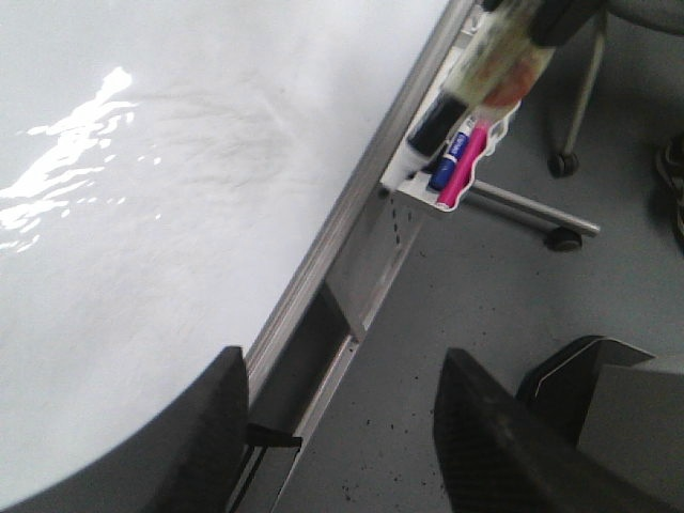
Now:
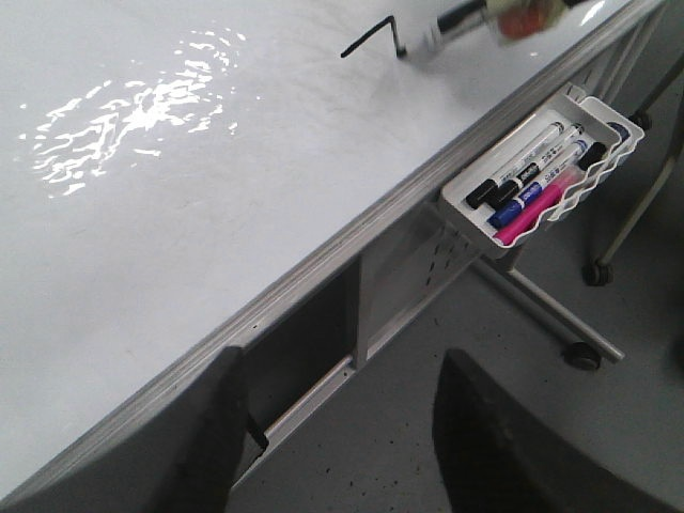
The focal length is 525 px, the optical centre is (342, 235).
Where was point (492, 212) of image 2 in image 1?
[428, 175]
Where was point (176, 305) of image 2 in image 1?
hidden
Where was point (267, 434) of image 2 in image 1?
[298, 433]
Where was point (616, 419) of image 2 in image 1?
[610, 286]
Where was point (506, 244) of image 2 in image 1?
[450, 206]
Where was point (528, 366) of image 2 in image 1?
[517, 265]
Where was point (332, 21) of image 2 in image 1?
[201, 108]
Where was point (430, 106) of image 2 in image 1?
[327, 139]
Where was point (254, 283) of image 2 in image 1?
hidden
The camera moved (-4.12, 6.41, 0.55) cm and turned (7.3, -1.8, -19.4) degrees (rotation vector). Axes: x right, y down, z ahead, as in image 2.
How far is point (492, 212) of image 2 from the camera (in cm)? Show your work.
In image 1: (428, 175)
Lens distortion: small
With the camera's turn undone = (428, 175) rotated by (-7.3, 1.8, 19.4) degrees = (448, 276)
Shift in y = 276 - 212 = 64 px
Pixels from centre = 276 - 235 = 41 px
Depth = (focal length * move down - pixels from centre * move ahead) / shift = (525 * 6.41 - 41 * 0.55) / 64 = (3365.25 - 22.55) / 64 = 3342.7 / 64 = 52.2 cm
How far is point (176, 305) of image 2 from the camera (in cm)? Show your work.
In image 1: hidden, so can't triangulate
Depth: about 26.6 cm
